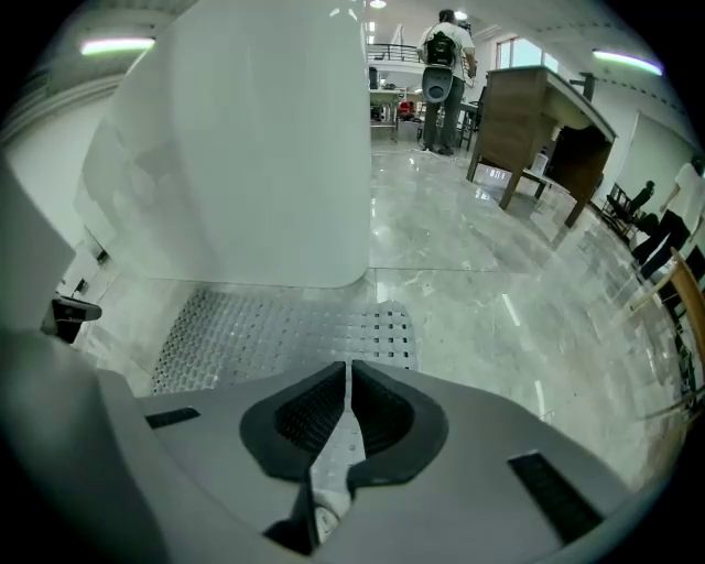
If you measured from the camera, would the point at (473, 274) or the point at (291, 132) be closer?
point at (291, 132)
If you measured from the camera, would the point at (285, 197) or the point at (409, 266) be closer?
point at (285, 197)
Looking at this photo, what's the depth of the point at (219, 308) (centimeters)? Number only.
38.2
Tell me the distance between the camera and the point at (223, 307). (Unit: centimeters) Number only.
38.4
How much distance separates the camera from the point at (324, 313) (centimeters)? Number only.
36.3
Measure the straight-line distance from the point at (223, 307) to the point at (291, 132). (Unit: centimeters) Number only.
43.4
